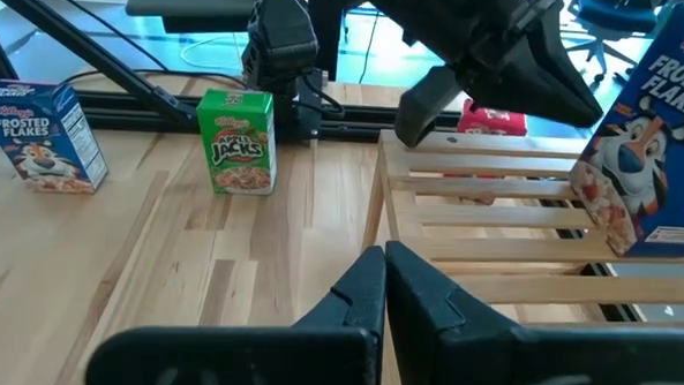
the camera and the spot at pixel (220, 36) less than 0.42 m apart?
No

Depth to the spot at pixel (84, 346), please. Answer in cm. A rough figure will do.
32 cm

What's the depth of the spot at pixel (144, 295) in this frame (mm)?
363 mm

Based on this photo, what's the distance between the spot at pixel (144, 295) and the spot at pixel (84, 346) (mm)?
60 mm

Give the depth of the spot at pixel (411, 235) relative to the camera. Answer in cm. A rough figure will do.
22 cm

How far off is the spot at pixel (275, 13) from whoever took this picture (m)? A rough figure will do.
0.45 m

